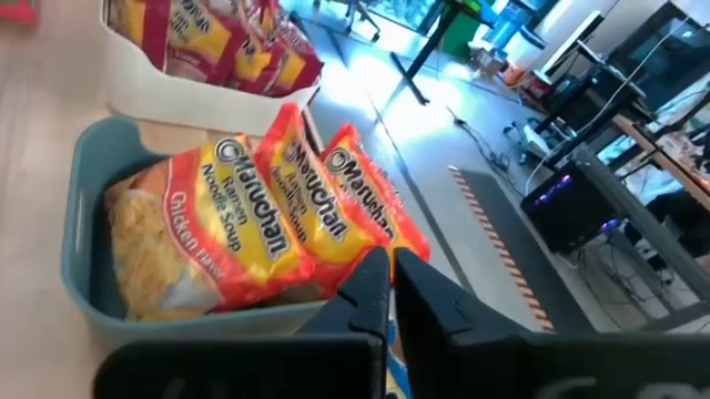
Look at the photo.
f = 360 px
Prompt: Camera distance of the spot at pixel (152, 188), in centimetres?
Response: 23.8 centimetres

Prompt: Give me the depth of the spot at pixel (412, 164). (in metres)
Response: 2.308 metres

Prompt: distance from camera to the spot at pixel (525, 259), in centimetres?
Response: 223.2 centimetres

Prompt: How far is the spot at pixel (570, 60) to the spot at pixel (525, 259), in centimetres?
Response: 352.2 centimetres

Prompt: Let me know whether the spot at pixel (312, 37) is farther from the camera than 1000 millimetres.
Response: Yes

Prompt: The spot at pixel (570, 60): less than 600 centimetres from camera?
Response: Yes

